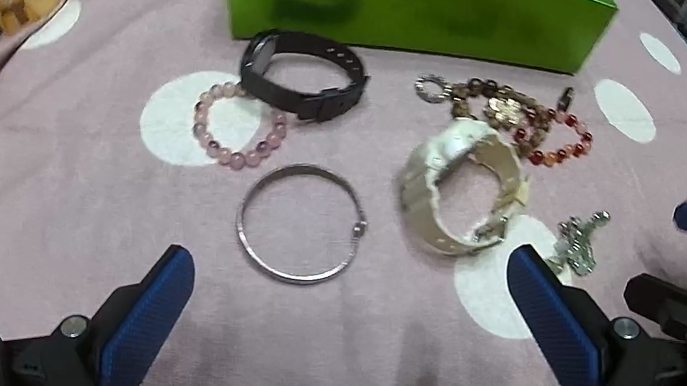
Q: the black watch at pixel (326, 105), width
Answer in a sentence.
A: The span of the black watch at pixel (326, 105) from edge to edge is 6.9 centimetres.
Q: Is the cream watch at pixel (471, 138) or the black watch at pixel (326, 105) the nearer one? Answer in a sentence.
A: The nearer to the camera, of the cream watch at pixel (471, 138) and the black watch at pixel (326, 105), is the cream watch.
Q: I'm wondering how far the black watch at pixel (326, 105) is from the cream watch at pixel (471, 138). Answer in a sentence.
A: Measured in 3D, the distance from the cream watch at pixel (471, 138) to the black watch at pixel (326, 105) is 7.8 centimetres.
